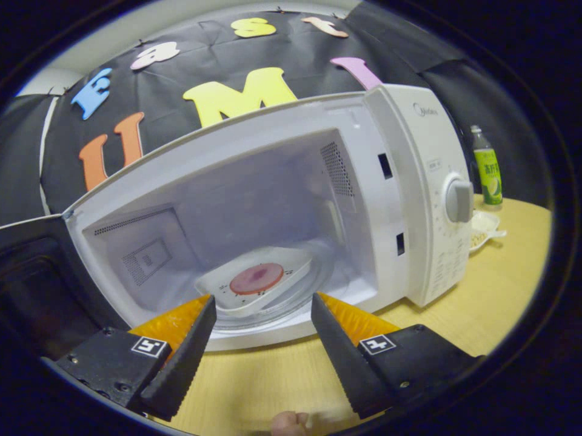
From the viewpoint of this photo, point column 111, row 149 is 38.0cm away.
Measured from the camera, point column 360, row 317 is 10.4cm away.
Checking point column 214, row 214 against point column 190, row 158, the one with less depth is point column 190, row 158.
The camera is separated from point column 334, row 356 by 8.2cm.
The camera's distance to point column 407, row 305 comes out to 18.5cm.
Seen from the camera, point column 304, row 303 lies at a depth of 20.8cm.
